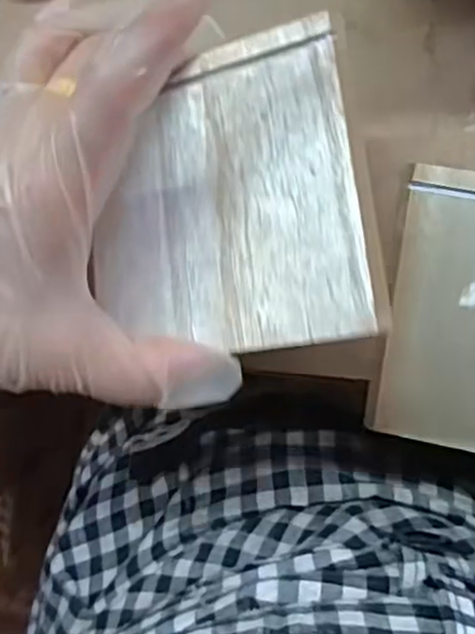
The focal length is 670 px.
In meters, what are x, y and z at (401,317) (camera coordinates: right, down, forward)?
(0.066, -0.001, 0.277)

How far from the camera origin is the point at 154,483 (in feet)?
1.178

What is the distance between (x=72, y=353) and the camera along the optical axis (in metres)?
0.204

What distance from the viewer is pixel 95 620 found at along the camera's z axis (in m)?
0.340

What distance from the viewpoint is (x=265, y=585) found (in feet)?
0.890

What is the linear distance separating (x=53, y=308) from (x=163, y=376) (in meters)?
0.040

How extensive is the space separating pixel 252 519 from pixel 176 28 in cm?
23.2

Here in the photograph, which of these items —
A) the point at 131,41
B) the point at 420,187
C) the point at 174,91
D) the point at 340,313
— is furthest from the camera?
the point at 420,187

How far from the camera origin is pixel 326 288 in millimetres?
211

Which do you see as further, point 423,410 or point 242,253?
point 423,410

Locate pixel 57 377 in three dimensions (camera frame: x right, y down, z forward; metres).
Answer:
(-0.055, 0.017, 0.207)

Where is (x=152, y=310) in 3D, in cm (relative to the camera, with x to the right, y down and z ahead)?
(-3.0, -0.3, 23.9)

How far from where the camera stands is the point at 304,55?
21.7 centimetres

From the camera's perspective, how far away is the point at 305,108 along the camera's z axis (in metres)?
0.216

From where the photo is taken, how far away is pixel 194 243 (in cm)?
23.3

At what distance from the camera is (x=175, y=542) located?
333mm

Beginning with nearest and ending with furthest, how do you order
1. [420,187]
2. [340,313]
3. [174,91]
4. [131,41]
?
[131,41] → [340,313] → [174,91] → [420,187]

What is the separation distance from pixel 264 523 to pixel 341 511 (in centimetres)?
3.7

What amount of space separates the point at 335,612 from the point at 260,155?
0.150 metres

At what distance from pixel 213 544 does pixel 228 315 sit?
0.148 m

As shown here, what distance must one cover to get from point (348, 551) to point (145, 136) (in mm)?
186

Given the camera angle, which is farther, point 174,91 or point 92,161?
point 174,91

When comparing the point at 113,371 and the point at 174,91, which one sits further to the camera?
the point at 174,91
